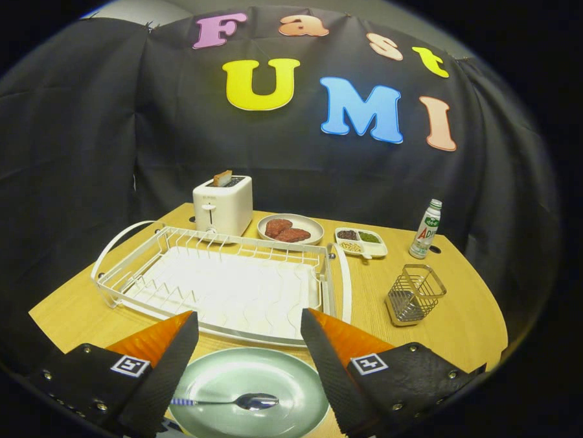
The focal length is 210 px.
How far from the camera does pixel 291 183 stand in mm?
833

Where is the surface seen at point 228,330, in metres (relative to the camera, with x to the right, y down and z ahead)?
(-0.076, 0.166, 0.231)

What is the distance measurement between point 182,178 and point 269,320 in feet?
2.530

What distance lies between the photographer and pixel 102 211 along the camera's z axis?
23.82 inches

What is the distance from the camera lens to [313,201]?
855mm

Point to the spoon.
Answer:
[248, 401]

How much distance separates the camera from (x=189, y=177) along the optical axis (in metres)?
0.810

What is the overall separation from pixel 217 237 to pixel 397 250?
519mm

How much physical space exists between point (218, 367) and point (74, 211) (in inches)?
30.99

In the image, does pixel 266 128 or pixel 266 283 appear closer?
pixel 266 283

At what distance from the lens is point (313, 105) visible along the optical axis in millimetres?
728

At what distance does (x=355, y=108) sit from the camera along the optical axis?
726mm

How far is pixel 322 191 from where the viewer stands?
84.2 centimetres

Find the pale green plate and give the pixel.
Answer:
(285, 417)

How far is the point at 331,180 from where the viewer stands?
82.7 cm

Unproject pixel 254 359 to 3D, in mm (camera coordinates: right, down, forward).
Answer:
(-39, 210, 218)

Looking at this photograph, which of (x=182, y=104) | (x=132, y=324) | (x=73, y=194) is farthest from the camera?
(x=182, y=104)

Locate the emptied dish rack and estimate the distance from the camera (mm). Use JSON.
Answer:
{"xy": [221, 283], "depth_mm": 385}

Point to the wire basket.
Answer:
[414, 294]

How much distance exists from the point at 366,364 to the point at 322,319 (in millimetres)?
59

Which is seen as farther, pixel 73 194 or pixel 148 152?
pixel 148 152
